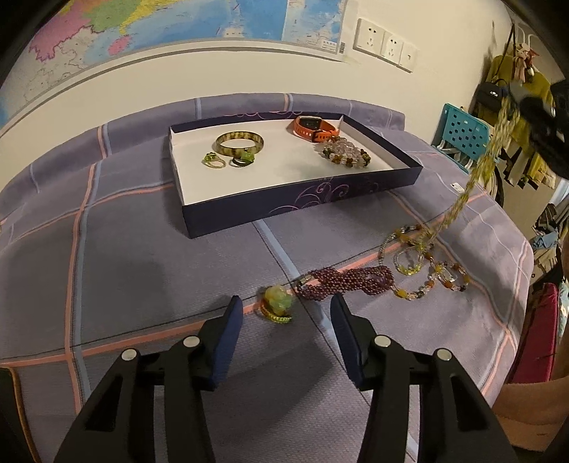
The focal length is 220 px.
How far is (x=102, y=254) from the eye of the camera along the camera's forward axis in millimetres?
131

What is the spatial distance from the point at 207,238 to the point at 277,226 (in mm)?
57

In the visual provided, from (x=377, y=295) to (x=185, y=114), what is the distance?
0.366m

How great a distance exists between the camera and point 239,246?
0.158m

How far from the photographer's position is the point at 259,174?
8.63 inches

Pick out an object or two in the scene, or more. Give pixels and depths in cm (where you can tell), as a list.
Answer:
- bangle [239,142]
- corded ring [277,303]
- mixed bead strand [430,281]
- bead bracelet [345,155]
- dark purple tray [302,204]: 18.9 cm
- teal chair [459,132]

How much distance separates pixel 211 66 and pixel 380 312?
0.411 meters

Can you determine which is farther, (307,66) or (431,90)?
(431,90)

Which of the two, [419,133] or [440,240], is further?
[419,133]

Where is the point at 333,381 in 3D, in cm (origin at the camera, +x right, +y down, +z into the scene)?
(2.7, 7.7, 10.4)

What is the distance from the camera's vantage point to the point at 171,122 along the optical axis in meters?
0.277

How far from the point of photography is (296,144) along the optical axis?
0.280 meters

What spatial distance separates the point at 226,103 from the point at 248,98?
41mm

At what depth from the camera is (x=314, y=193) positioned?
0.185 metres

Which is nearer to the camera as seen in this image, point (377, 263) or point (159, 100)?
point (377, 263)

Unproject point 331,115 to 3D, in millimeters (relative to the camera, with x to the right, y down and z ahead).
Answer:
(83, -232, 333)

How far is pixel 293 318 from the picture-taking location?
0.128m

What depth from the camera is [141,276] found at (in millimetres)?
128
